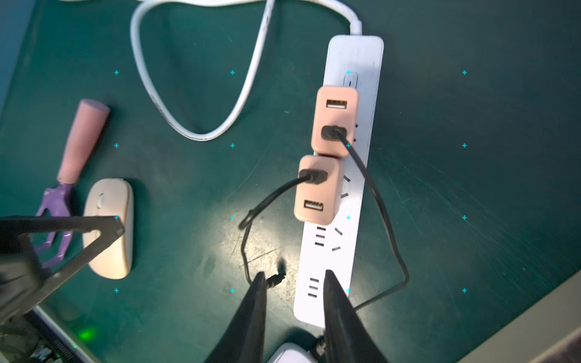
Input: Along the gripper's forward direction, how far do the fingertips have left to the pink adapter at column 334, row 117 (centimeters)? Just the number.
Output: 6.6
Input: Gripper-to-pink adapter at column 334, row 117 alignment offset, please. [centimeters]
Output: 2.2 to the right, then 5.9 up
